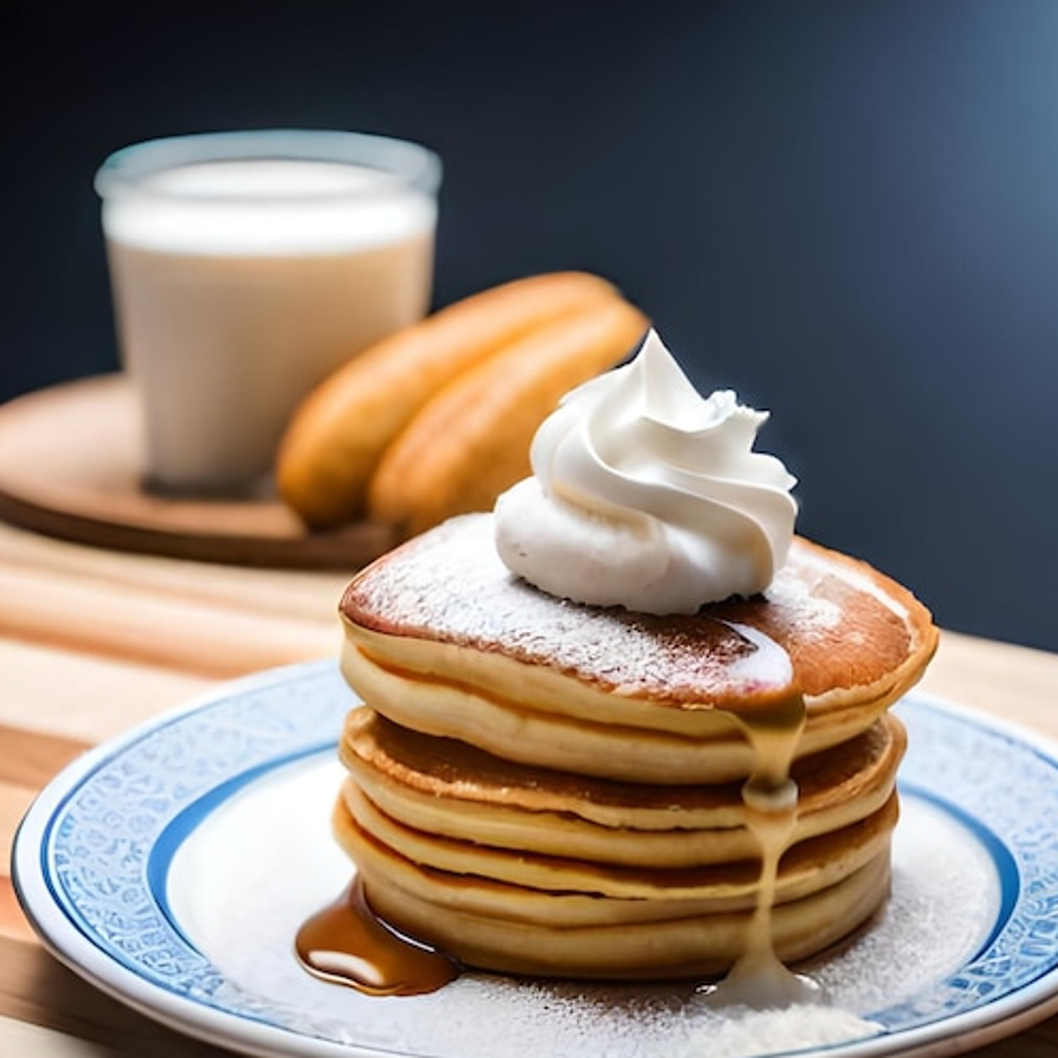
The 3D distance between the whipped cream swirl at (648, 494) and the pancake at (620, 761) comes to 2.2 in.
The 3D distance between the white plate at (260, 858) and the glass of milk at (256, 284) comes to 11.3 in.
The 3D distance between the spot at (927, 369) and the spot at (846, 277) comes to 1.6 in.
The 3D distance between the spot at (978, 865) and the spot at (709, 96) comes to 17.2 in.
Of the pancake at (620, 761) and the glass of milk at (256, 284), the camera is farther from the glass of milk.
